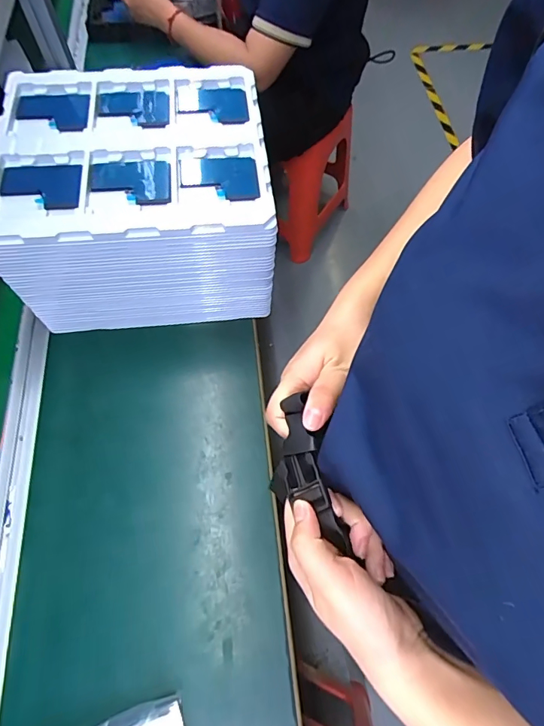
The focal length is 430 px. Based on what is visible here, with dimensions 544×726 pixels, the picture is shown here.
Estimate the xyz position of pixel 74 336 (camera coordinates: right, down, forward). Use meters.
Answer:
(-0.286, -0.040, 0.618)

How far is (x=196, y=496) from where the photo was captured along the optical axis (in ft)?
1.781

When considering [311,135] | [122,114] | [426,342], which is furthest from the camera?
[311,135]

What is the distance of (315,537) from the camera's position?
0.915ft

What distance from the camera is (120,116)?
1.696 feet

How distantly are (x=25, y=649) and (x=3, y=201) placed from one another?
0.477 metres

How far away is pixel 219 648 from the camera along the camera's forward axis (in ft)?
1.583

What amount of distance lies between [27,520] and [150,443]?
16.1 centimetres

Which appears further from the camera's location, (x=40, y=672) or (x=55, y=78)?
(x=55, y=78)

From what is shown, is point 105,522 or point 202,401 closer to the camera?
point 105,522

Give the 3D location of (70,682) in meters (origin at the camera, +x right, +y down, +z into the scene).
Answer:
(-0.201, 0.316, 0.449)

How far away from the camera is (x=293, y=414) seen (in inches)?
12.96

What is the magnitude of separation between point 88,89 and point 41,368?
0.381 m

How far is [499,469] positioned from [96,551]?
1.512ft

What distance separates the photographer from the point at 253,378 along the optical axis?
60.7cm

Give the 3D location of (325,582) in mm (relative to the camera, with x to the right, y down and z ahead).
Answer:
(32, 130, 265)

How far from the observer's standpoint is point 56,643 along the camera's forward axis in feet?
1.510

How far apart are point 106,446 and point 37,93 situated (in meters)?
0.470

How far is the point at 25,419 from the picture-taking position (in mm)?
569

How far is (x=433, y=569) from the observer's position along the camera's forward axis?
21.3cm

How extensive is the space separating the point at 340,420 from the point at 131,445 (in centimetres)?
37.1

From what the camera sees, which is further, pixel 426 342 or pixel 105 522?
pixel 105 522

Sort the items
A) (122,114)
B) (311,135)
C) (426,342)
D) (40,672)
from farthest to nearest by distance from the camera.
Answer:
(311,135) > (122,114) > (40,672) > (426,342)
